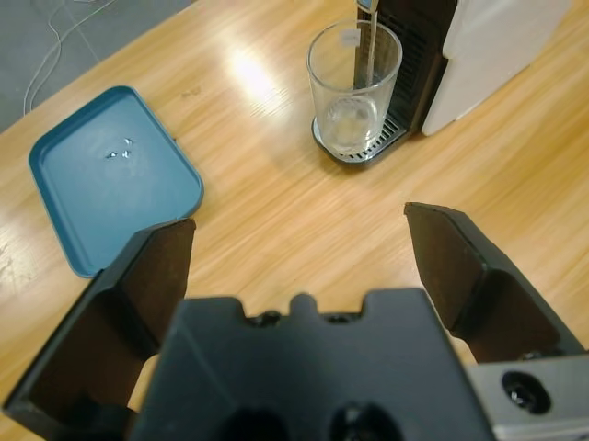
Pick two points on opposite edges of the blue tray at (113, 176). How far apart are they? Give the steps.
Actual size ≈ 17.2 cm
Edge pixels: (49, 215), (171, 138)
Apparent size = √((171 − 49)² + (215 − 138)²) = 144 px
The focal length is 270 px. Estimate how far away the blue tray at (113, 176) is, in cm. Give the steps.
Distance from the camera = focal length × actual size ÷ apparent size = 270 × 17.2 ÷ 144 = 32.2 cm
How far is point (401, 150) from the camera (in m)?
0.298
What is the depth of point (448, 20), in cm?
17.2
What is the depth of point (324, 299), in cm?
26.1
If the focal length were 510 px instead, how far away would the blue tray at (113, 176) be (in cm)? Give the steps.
Distance from the camera = focal length × actual size ÷ apparent size = 510 × 17.2 ÷ 144 = 60.9 cm
